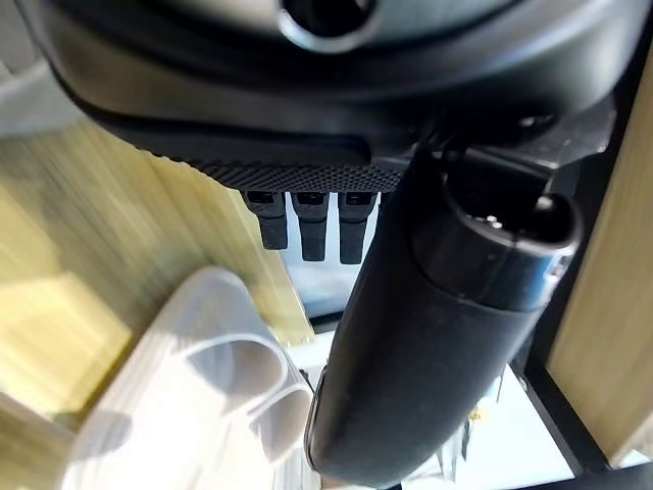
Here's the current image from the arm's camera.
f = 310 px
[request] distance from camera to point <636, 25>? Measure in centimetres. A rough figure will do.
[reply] 4 cm
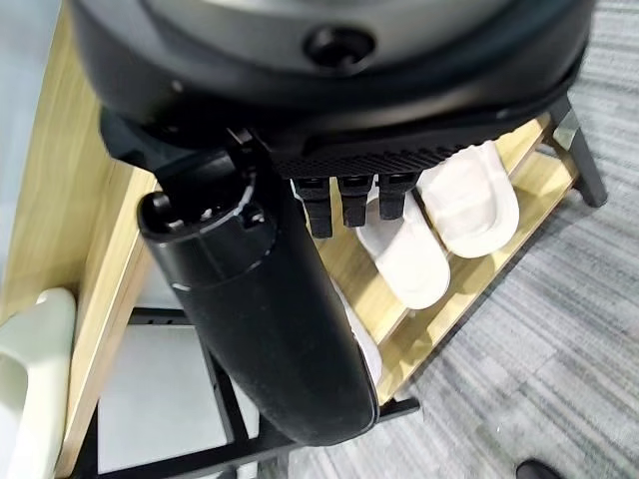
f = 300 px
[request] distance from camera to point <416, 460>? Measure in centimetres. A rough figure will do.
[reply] 68 cm
